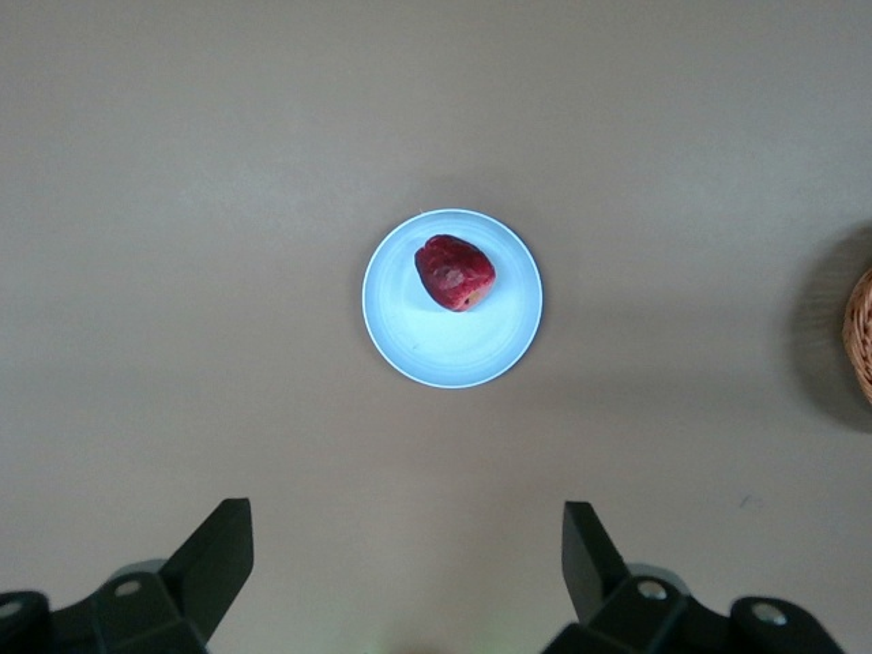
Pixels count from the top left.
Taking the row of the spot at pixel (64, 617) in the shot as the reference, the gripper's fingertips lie above it.
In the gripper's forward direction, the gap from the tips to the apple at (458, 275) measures 378 mm.
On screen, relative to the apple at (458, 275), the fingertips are lower.
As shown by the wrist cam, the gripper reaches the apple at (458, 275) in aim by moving up.
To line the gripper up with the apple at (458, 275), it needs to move 28 mm to the right.
